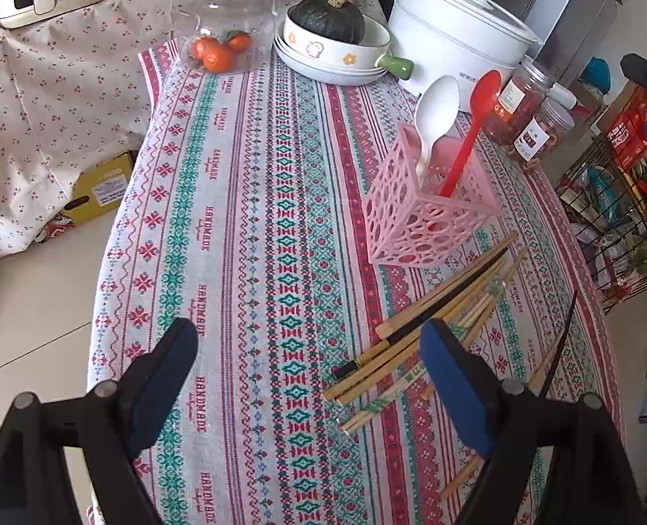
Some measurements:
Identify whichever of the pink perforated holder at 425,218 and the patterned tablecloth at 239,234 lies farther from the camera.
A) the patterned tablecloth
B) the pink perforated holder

A) the patterned tablecloth

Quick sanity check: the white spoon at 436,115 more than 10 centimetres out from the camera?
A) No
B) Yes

B) Yes

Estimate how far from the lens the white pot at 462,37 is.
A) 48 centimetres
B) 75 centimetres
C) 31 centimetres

C) 31 centimetres

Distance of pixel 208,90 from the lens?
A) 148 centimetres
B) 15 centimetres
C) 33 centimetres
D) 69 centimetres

C) 33 centimetres

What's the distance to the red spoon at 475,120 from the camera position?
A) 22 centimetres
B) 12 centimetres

A) 22 centimetres

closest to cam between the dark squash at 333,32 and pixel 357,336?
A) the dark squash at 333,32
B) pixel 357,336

B) pixel 357,336

